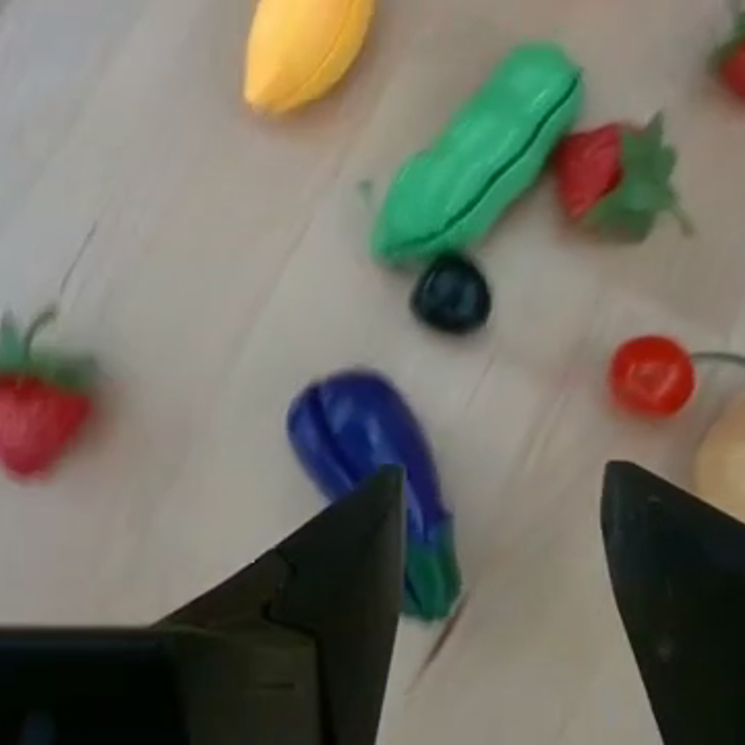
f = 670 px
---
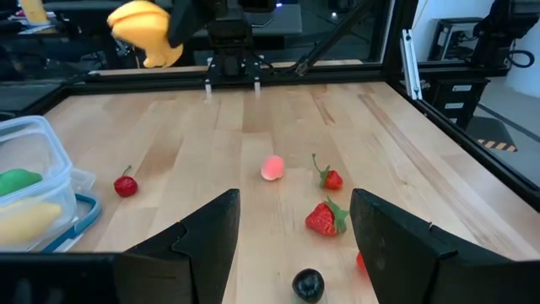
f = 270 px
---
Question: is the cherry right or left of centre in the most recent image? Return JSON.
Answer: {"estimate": "left"}

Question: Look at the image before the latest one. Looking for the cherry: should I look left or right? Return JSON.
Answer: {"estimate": "right"}

